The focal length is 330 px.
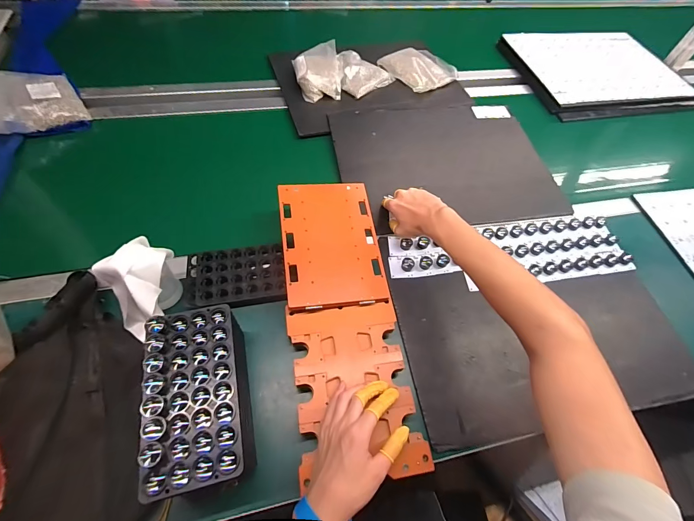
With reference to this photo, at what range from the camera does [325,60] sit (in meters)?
0.84

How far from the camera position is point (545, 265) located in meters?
0.62

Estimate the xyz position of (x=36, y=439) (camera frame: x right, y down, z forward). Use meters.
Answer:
(-0.371, 0.214, 0.395)

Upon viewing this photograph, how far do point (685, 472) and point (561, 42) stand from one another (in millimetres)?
1491

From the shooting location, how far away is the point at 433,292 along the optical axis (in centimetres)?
58.1

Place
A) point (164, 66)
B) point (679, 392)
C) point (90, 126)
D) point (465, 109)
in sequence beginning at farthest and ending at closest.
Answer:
point (164, 66)
point (465, 109)
point (90, 126)
point (679, 392)

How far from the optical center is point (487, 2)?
3.934 feet

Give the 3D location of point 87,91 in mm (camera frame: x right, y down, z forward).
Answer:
(-610, -398, 776)

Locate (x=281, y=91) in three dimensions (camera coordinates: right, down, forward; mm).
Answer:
(-169, -435, 847)

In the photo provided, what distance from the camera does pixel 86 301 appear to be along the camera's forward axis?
49.2 centimetres

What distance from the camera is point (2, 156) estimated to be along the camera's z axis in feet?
2.11

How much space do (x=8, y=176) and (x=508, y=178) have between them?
1.03 metres

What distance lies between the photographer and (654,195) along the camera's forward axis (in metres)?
0.74

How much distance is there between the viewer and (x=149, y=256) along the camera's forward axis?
17.66 inches

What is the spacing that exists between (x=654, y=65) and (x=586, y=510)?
131.1 cm

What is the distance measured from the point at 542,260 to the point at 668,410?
3.466ft

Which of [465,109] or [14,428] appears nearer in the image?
[14,428]

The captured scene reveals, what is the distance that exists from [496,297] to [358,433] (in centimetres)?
23.3

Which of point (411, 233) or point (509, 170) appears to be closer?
point (411, 233)

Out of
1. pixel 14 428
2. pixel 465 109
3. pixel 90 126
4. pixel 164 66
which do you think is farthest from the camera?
pixel 164 66

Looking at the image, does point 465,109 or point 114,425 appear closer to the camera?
point 114,425

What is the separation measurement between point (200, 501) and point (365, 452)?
0.719ft

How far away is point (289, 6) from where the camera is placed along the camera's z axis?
1.11 m
